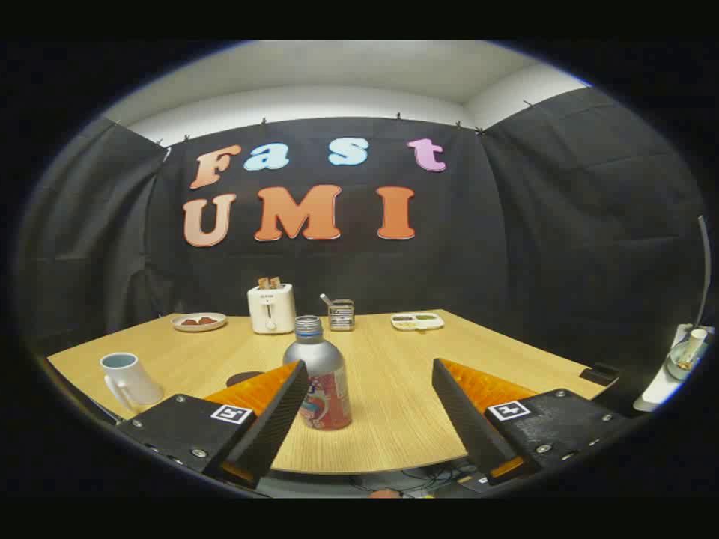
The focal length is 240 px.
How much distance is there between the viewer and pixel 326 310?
1002mm

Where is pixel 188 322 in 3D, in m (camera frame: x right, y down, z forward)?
(-0.630, 0.219, 0.699)

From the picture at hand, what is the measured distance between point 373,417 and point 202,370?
1.225ft

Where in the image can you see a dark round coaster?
(243, 377)

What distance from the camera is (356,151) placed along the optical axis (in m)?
1.01

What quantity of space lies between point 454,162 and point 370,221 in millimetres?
579

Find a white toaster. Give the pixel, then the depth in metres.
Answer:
[271,307], 0.706 metres

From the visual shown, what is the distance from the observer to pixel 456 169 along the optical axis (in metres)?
1.03

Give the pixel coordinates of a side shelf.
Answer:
(659, 391)

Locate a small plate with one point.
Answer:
(198, 322)

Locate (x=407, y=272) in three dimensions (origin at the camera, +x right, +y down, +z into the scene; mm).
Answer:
(204, 12, 1008)

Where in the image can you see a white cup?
[129,380]

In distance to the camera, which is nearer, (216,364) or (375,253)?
(216,364)

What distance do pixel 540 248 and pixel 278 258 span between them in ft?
3.84

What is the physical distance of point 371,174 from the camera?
3.305 feet

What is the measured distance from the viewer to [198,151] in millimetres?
952

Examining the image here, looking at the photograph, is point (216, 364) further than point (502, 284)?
No

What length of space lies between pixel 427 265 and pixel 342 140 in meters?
0.79

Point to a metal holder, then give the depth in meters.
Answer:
(341, 314), 0.767 meters

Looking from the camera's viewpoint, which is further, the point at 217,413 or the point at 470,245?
the point at 470,245

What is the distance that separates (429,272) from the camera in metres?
1.01

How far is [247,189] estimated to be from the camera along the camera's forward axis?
981 millimetres

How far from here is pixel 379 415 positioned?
281mm
